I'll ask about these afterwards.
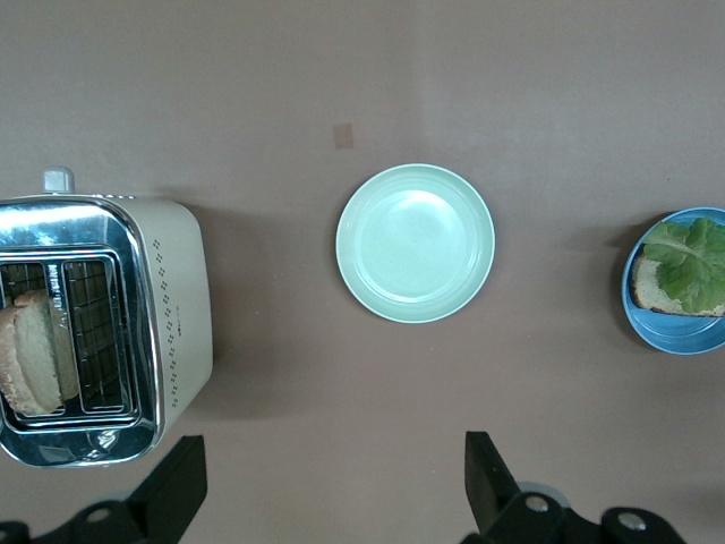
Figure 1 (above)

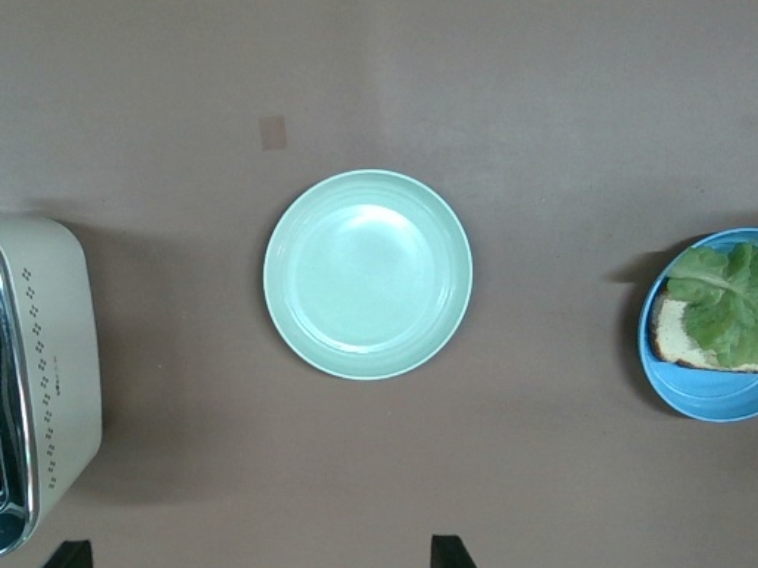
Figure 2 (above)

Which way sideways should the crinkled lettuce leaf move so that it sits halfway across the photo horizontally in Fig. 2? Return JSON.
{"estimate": "left"}

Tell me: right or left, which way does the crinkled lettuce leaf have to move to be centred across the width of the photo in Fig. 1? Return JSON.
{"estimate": "left"}

